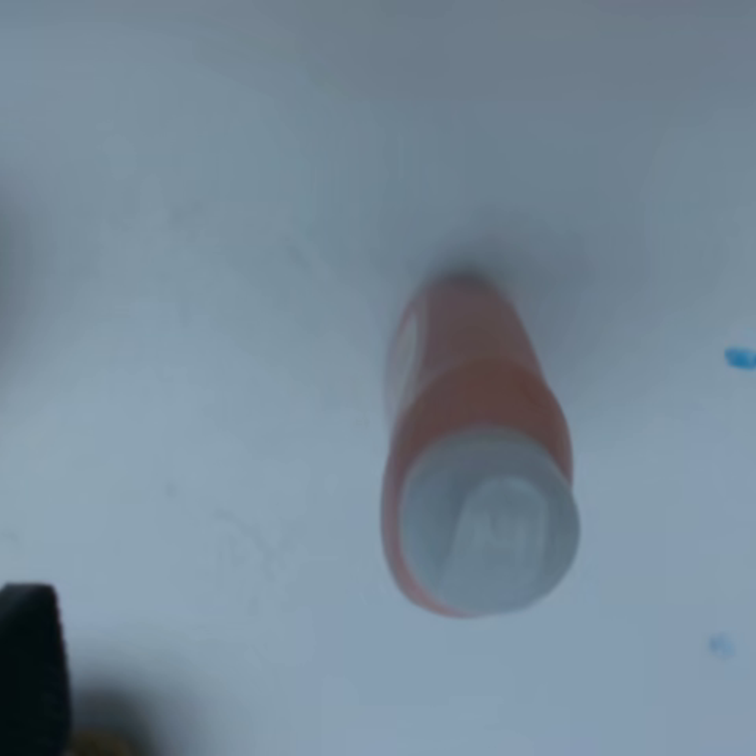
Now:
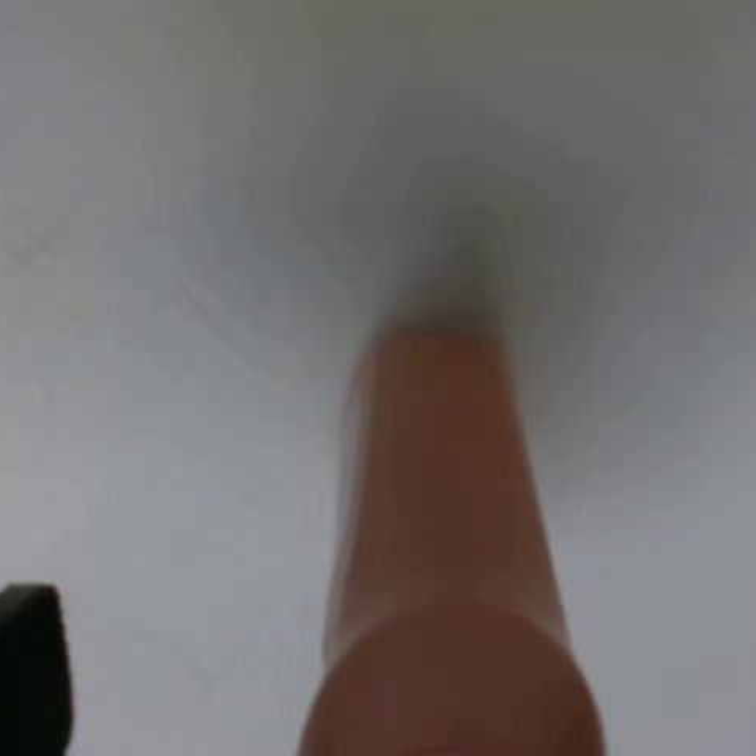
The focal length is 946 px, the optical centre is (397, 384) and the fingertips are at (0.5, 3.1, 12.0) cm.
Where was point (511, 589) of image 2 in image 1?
[518, 359]
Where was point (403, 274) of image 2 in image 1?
[444, 248]
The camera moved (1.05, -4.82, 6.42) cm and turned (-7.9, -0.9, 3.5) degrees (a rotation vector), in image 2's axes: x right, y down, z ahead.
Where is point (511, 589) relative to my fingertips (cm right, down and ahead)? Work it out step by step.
In image 1: (518, 359)
Lens distortion: small
Corrected for the turn = (518, 359) rotated by (7.9, 0.9, -3.5) degrees = (529, 219)
Disparity in y = 219 - 589 = -370 px
Pixels from centre = 219 - 384 = -165 px
Depth = (focal length * move down - pixels from centre * move ahead) / disparity = (946 * (-4.82) - (-165) * 6.42) / (-370) = (-4559.72 - (-1059.3)) / (-370) = -3500.42 / (-370) = 9.5 cm
Right of the camera = (x - centre x) * depth / focal length = (511 - 397) * 9.5 / 946 = 1.1 cm
Down from the camera = (y - centre y) * depth / focal length = (589 - 384) * 9.5 / 946 = 2.1 cm
From the fingertips = (right, down, depth) - fingertips = (1.1, 2.1, 9.5) - (0.5, 3.1, 12.0) = (0.6, -1.0, -2.5) cm
Between the fingers? no
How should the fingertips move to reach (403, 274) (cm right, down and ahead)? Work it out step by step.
In image 1: (444, 248)
Lens distortion: small
Corrected for the turn = (444, 248) rotated by (7.9, 0.9, -3.5) degrees = (448, 108)
Disparity in y = 108 - 274 = -166 px
Pixels from centre = 108 - 384 = -276 px
Depth = (focal length * move down - pixels from centre * move ahead) / disparity = (946 * (-4.82) - (-276) * 6.42) / (-166) = (-4559.72 - (-1771.92)) / (-166) = -2787.8 / (-166) = 16.8 cm
Right of the camera = (x - centre x) * depth / focal length = (403 - 397) * 16.8 / 946 = 0.1 cm
Down from the camera = (y - centre y) * depth / focal length = (274 - 384) * 16.8 / 946 = -2.0 cm
From the fingertips = (right, down, depth) - fingertips = (0.1, -2.0, 16.8) - (0.5, 3.1, 12.0) = (-0.4, -5.1, 4.8) cm
Between the fingers? no
